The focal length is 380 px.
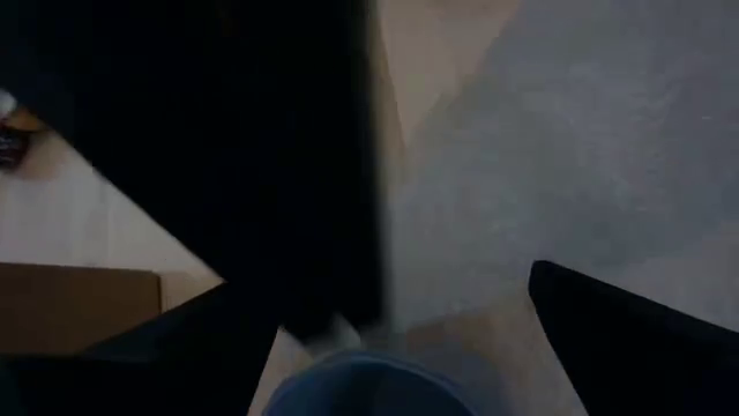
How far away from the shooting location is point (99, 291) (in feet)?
0.75

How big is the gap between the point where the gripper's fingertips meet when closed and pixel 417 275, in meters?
0.09

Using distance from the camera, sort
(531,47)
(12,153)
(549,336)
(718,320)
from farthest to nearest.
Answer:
1. (12,153)
2. (531,47)
3. (718,320)
4. (549,336)

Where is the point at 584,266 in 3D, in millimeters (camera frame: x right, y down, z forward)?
(99, 25, 172)

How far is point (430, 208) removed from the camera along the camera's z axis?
20.5cm

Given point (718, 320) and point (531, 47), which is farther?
point (531, 47)

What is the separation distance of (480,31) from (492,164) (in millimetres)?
80

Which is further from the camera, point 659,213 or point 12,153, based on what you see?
point 12,153

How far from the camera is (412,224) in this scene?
207 mm

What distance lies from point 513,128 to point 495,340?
0.11 m

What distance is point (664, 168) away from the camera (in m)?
0.17

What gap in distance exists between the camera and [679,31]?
6.94 inches

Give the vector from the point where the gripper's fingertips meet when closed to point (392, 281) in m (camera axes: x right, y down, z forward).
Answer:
(0.001, 0.019, 0.096)

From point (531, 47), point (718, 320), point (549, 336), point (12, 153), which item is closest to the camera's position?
point (549, 336)

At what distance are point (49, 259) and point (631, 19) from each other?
0.46 m

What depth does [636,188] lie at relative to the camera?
0.17 meters

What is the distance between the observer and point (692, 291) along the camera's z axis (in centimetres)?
15.6

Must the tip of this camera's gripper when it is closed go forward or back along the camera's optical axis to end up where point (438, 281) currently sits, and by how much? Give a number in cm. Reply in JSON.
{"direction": "forward", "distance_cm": 8.7}

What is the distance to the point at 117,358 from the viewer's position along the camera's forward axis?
2.16 inches

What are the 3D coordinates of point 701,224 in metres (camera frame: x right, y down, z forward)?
(0.142, 0.006, 0.159)

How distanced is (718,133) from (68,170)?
1.530ft

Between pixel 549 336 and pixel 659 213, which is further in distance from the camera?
pixel 659 213

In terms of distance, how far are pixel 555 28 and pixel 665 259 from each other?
0.419 ft

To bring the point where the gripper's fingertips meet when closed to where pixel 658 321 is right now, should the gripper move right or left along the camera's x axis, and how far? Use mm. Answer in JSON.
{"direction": "right", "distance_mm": 42}

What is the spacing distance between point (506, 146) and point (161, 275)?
250 millimetres

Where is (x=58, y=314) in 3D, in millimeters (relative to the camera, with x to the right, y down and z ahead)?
(-173, 57, 203)

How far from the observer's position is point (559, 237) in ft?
0.59
